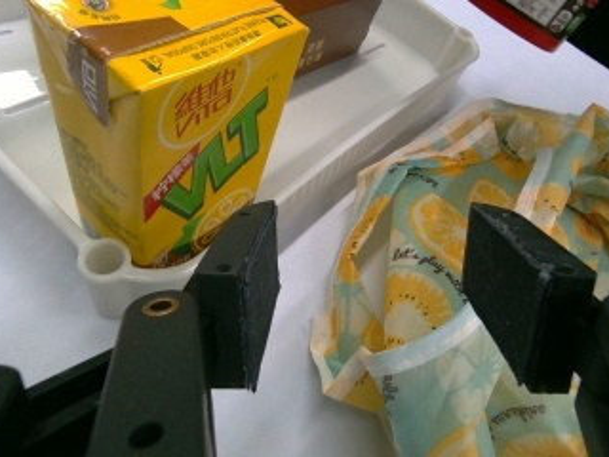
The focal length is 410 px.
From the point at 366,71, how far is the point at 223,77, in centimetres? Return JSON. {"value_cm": 22.7}
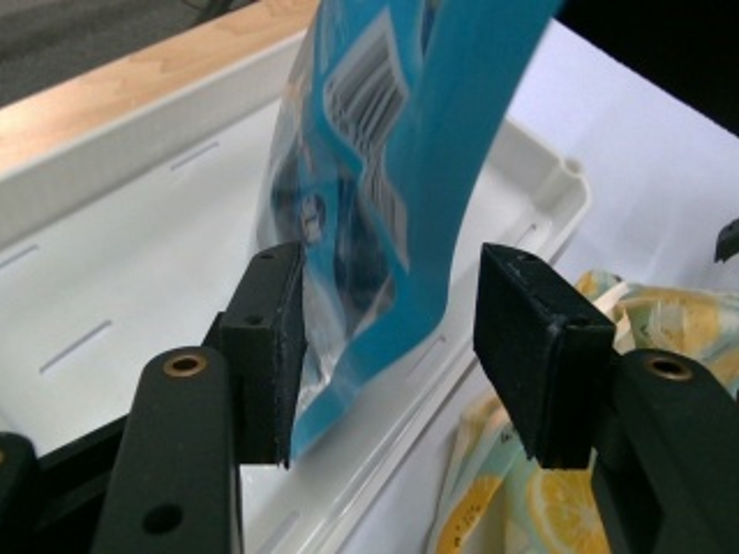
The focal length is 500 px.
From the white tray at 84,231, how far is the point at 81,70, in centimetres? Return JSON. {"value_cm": 122.9}
